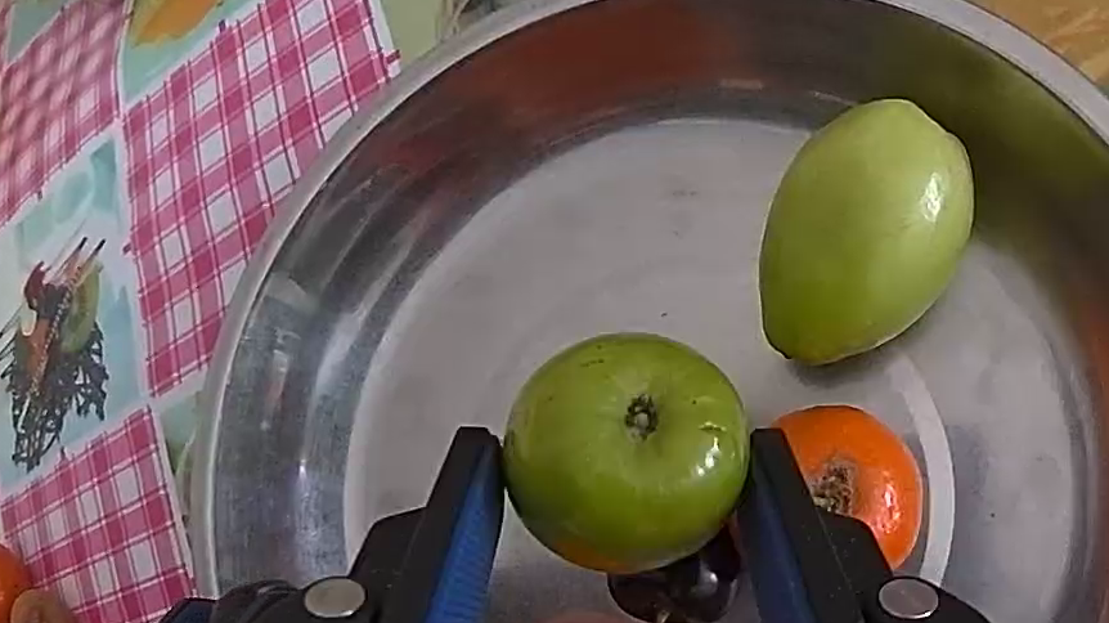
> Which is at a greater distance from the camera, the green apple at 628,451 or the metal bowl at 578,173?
metal bowl
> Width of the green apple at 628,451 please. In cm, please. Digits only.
3.4
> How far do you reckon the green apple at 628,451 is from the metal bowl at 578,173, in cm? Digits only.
10.7
